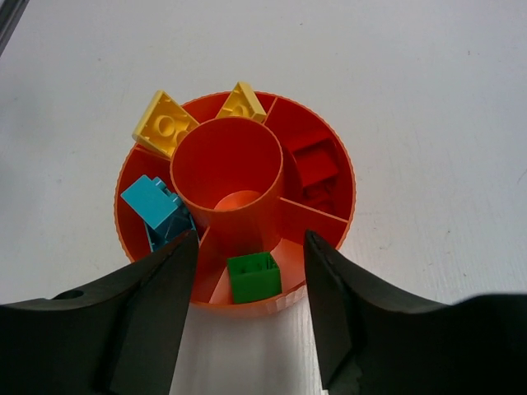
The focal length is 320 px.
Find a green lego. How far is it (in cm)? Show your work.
Location: (253, 276)
Edge pixels: (228, 281), (280, 273)
Size in the image = √((280 - 228)² + (281 - 273)²) = 53 px
True size ≈ 3.2 cm
Distance = focal length × true size / size in the image = 320 × 3.2 / 53 = 19.3 cm
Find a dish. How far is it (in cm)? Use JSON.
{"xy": [339, 148], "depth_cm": 20.8}
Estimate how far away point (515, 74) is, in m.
0.34
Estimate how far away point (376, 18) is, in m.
0.40
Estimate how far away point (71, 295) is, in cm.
7.6
